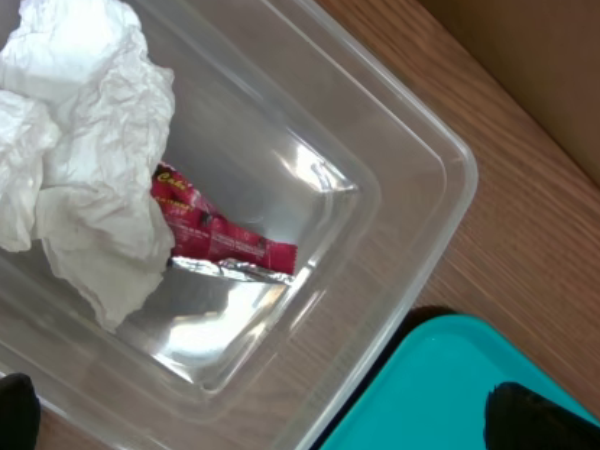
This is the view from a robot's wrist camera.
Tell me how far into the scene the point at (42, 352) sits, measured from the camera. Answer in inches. 10.1in
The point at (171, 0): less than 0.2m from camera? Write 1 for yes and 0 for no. 0
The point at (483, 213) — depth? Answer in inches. 13.5in
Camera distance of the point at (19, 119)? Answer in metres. 0.220m
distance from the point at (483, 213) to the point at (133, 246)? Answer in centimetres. 24.1cm
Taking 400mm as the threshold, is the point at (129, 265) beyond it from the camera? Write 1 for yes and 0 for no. 0
